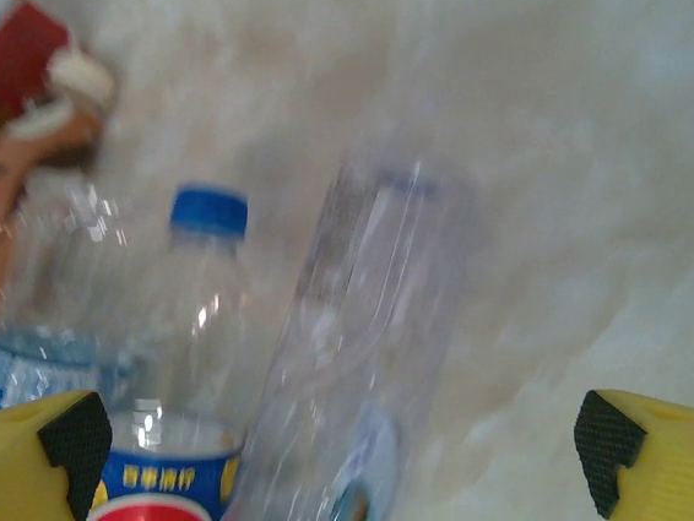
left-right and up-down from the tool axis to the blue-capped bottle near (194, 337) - 6.4 cm to the left, 5.9 cm down
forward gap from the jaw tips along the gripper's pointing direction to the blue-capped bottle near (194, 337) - 9.9 cm
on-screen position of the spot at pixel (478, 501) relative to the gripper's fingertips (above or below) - below
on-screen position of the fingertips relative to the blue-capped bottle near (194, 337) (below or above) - below
